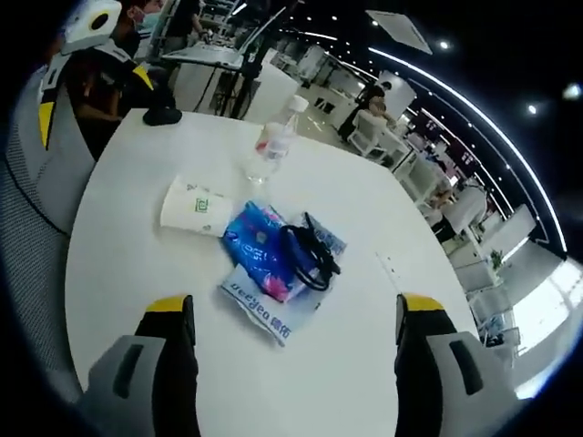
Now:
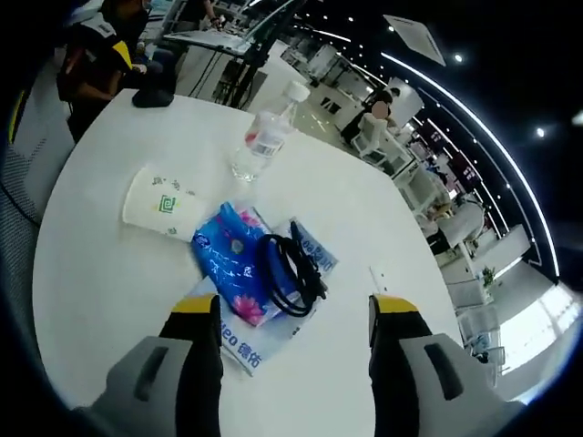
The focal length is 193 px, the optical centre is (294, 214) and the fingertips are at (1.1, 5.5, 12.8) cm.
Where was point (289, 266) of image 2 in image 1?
[308, 249]
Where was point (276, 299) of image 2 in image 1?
[301, 276]
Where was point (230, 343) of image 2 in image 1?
[263, 317]
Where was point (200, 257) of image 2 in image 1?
[231, 248]
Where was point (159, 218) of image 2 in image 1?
[195, 218]
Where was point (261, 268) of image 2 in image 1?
[284, 253]
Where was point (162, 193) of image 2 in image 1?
[196, 197]
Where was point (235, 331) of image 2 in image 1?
[267, 307]
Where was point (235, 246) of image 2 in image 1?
[260, 237]
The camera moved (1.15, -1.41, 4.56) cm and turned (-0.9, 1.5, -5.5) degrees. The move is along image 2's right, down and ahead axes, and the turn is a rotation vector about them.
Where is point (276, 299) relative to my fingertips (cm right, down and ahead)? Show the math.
Same point in image 1: (301, 276)
Lens distortion: too large to triangulate
Depth by eye ≈ 16.8 cm
Right of the camera ≈ -1.7 cm
Down from the camera ≈ 8.1 cm
From the fingertips = (right, down, depth) - fingertips = (-1.7, 8.1, 16.8) - (1.1, 5.5, 12.8) = (-2.8, 2.6, 4.0) cm
Between the fingers? no
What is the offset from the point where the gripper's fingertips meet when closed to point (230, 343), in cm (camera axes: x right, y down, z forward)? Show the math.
Same point in image 1: (263, 317)
Lens distortion: too large to triangulate
Depth by eye ≈ 14.5 cm
Right of the camera ≈ -6.1 cm
Down from the camera ≈ 12.3 cm
From the fingertips = (right, down, depth) - fingertips = (-6.1, 12.3, 14.5) - (1.1, 5.5, 12.8) = (-7.2, 6.8, 1.7) cm
Between the fingers? no
